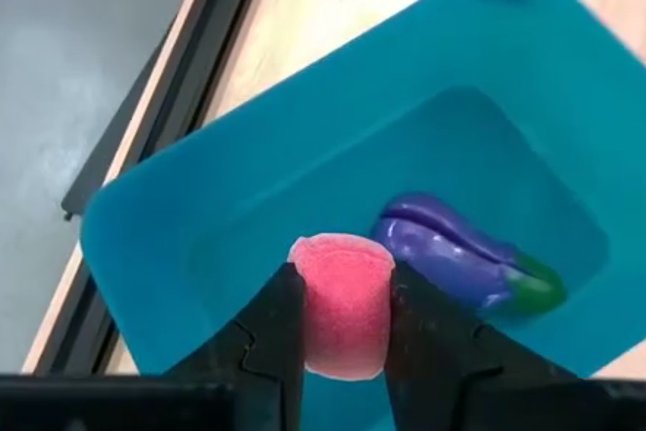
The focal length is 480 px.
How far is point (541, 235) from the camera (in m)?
0.197
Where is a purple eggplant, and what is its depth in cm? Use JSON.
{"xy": [459, 251], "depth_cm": 16.7}
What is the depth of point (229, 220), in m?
0.213
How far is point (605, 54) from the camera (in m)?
0.159
